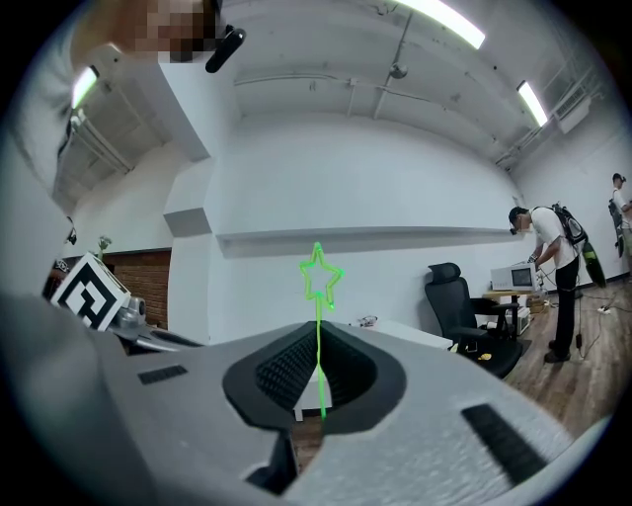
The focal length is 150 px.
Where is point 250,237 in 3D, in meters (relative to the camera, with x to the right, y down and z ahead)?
(-0.549, -0.092, 1.147)

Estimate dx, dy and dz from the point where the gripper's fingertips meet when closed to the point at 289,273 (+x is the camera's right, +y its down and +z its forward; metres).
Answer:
(-0.211, 0.137, 1.032)

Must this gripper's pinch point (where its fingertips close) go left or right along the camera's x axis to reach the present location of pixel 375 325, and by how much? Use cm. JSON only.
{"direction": "right", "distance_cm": 42.9}

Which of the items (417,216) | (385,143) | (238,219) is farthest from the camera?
(385,143)

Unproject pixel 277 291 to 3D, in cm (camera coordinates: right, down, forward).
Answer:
(-30.5, 32.2, 109.3)

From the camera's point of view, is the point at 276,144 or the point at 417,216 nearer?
the point at 417,216

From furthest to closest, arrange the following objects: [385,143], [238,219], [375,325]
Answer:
[385,143] → [238,219] → [375,325]

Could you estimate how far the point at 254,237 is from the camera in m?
1.16

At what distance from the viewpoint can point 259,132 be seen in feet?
4.51

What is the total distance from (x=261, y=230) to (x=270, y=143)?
3.289 feet

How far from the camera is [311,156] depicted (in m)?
1.29

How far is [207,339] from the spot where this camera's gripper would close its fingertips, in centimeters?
112.9

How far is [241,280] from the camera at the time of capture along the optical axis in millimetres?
1095

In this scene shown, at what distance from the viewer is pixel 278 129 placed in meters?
1.40

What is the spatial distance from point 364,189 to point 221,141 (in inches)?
59.24

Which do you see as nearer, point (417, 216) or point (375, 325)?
point (375, 325)

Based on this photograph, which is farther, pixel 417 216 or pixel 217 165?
pixel 417 216

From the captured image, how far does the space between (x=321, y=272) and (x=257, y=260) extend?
0.53m

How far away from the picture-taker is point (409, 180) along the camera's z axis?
4.294ft

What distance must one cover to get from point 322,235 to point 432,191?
1284mm

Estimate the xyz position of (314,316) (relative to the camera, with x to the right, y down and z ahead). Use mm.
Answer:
(-25, 508, 1056)

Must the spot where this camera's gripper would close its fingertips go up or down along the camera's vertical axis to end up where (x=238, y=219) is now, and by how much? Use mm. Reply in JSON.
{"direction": "up", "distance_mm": 277}

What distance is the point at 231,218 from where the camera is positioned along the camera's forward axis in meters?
1.06

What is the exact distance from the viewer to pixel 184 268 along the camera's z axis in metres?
0.89

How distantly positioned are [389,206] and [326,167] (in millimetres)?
661

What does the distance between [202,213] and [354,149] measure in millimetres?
1510

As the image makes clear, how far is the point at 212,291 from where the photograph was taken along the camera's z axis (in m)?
0.92
